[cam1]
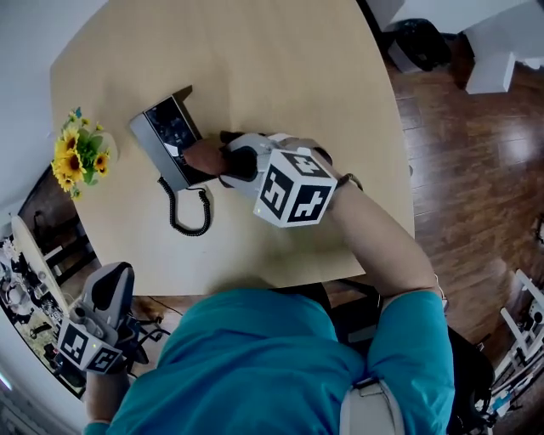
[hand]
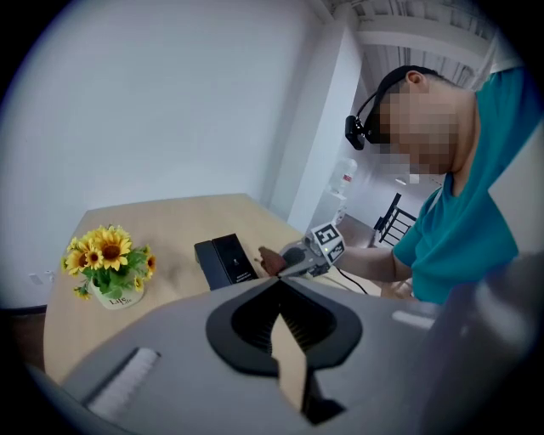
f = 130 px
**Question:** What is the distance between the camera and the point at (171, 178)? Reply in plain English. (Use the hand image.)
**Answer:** Estimated at 55.5 centimeters.

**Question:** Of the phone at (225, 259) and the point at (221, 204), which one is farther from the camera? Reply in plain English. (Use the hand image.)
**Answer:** It would be the point at (221, 204).

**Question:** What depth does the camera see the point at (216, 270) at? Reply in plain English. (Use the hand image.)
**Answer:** Maybe 27.0 centimeters.

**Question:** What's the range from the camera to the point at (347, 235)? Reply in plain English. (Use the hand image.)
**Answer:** It's about 228.6 centimeters away.

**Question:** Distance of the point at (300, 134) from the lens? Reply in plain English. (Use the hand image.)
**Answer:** 88.8 centimeters, roughly.

